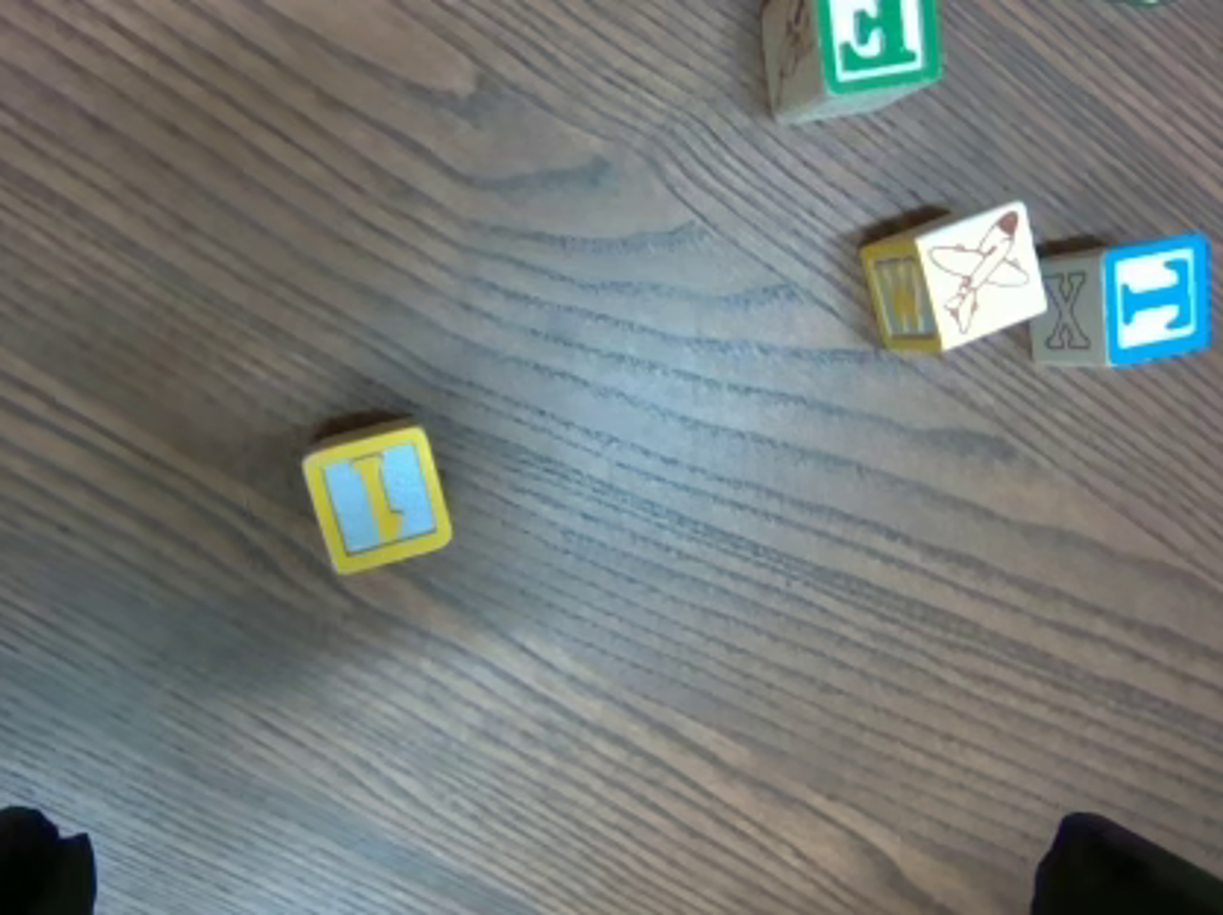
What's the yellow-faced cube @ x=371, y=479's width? Around 1.2 in across.
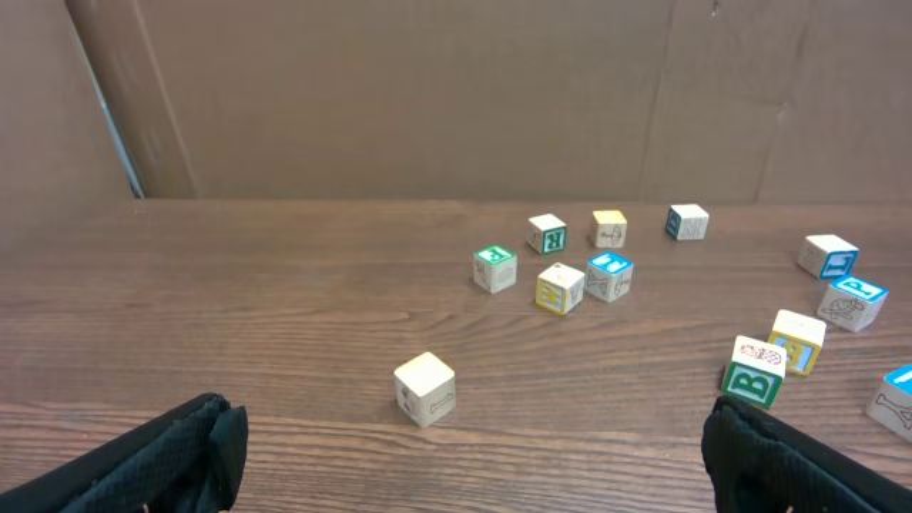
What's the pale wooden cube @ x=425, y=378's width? Around 1.7 in across.
